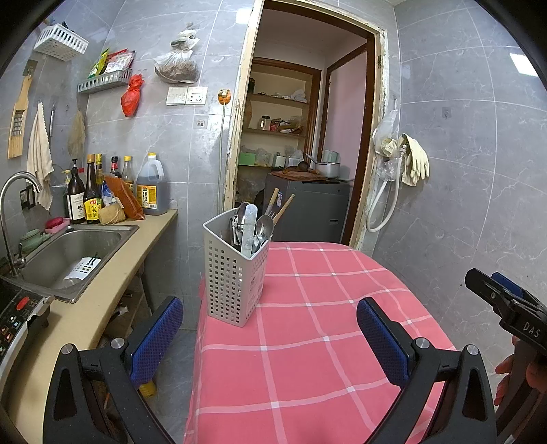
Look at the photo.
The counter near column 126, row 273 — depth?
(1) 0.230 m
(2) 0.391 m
2
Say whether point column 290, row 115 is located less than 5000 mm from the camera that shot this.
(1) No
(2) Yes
2
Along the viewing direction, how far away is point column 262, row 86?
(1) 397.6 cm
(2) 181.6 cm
2
